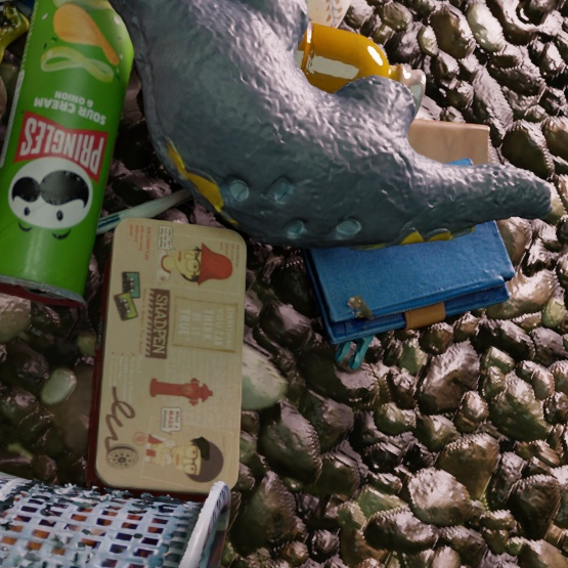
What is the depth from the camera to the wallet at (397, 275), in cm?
63.4
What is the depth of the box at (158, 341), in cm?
59.2
